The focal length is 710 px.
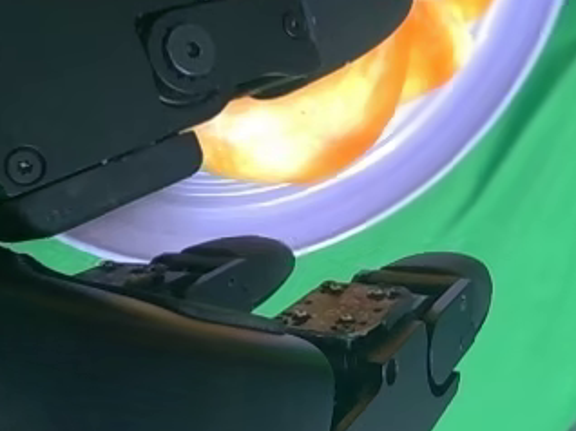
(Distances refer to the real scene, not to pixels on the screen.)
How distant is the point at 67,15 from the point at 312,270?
8.65 inches

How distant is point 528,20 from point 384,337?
16.2 centimetres

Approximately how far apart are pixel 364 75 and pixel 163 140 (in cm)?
5.4

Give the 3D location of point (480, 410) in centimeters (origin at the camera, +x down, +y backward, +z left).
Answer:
(11.9, -43.0, -11.9)

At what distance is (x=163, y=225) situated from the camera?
0.215 m

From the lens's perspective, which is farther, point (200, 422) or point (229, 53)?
point (229, 53)

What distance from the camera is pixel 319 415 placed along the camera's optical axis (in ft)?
0.251

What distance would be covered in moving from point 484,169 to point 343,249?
6.9 centimetres

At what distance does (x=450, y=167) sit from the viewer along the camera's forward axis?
0.267 metres

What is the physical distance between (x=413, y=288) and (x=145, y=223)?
106 mm

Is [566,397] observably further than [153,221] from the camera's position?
Yes

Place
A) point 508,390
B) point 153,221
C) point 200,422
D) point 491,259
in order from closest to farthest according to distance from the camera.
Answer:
1. point 200,422
2. point 153,221
3. point 491,259
4. point 508,390

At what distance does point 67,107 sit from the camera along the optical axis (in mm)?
78

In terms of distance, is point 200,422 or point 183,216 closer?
point 200,422

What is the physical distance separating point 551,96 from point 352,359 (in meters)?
0.221

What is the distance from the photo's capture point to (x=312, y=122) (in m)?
0.139

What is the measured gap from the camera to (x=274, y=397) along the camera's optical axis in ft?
0.231

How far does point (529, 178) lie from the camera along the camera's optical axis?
0.310 meters

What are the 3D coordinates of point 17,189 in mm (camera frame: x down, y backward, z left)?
(-3, -76, 28)

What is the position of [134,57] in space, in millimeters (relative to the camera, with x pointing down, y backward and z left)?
(-18, -82, 17)

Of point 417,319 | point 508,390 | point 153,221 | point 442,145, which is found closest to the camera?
point 417,319

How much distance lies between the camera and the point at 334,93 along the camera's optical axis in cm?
13.2

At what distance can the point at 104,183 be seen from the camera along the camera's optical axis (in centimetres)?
8.6
